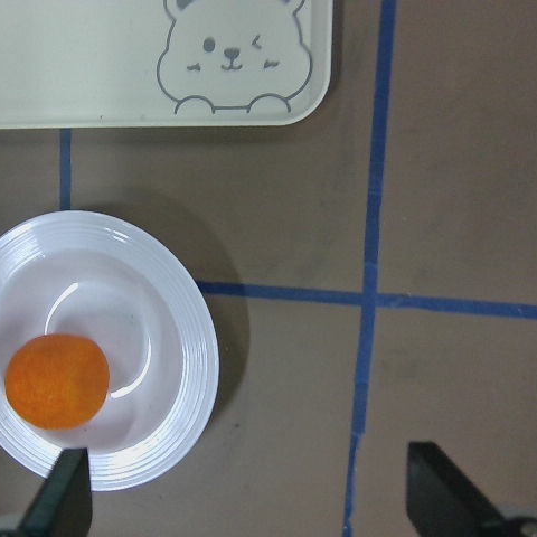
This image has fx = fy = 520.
1. If you swept your gaze across the photo from one side edge to the other, which edge, right or left, should you start from to reach the plate @ <82, 273> as late as possible?
right
2. To approach the orange @ <56, 374> from its side facing toward the gripper, should you come in from the right or left, in the camera's view?
right
